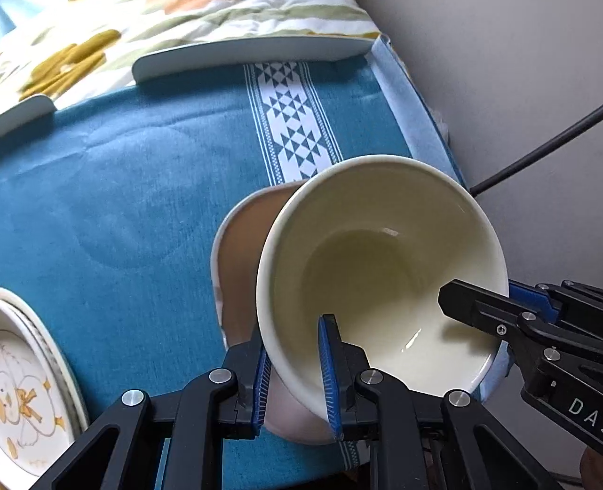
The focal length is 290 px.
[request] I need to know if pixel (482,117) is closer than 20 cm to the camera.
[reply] Nope.
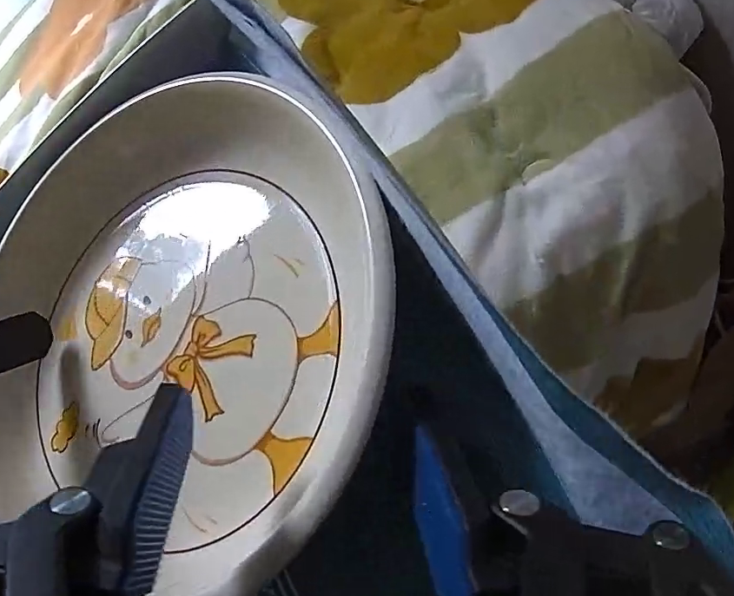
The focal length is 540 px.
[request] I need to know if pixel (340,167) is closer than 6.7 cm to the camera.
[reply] Nope.
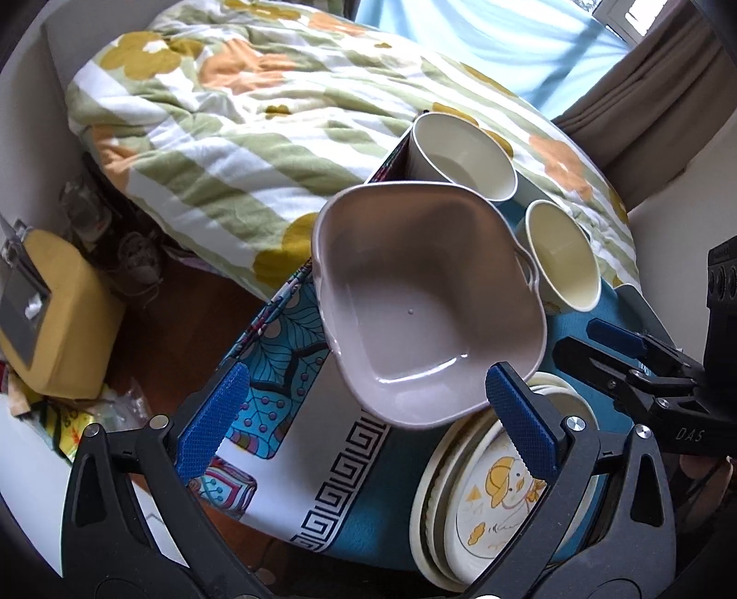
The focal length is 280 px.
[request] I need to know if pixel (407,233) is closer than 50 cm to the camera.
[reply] Yep.
